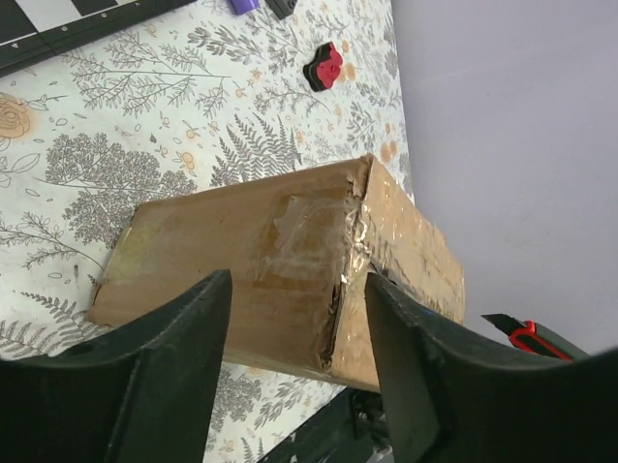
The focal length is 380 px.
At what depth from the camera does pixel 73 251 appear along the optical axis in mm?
273

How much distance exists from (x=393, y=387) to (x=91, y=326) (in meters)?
0.254

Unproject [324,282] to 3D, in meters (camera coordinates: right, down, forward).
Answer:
(0.006, 0.021, 0.159)

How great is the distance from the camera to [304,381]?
472 millimetres

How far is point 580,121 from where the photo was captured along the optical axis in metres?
0.654

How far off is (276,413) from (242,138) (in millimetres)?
312

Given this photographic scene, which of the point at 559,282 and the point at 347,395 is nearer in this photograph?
the point at 347,395

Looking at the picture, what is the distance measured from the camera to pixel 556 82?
66.8 centimetres

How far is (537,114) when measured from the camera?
690 millimetres

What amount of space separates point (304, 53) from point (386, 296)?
1.575 ft

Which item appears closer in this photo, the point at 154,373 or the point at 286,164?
the point at 154,373

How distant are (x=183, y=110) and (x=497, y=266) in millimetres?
662

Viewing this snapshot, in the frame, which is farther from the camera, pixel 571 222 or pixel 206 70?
pixel 571 222

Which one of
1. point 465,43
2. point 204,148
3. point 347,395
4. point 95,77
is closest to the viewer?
point 95,77

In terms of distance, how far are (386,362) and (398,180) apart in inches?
25.70

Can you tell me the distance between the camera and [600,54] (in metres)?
0.631

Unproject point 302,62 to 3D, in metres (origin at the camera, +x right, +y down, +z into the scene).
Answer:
(-0.009, -0.230, 0.516)

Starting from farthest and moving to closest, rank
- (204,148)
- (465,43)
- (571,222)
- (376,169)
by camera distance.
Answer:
(465,43)
(571,222)
(204,148)
(376,169)

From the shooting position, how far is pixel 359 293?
16.6 cm

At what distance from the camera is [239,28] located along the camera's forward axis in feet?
1.392

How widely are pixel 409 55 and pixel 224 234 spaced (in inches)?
29.55

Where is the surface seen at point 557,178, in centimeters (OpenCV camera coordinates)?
(44.5, -9.4, 68.2)

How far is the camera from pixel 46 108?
0.871ft
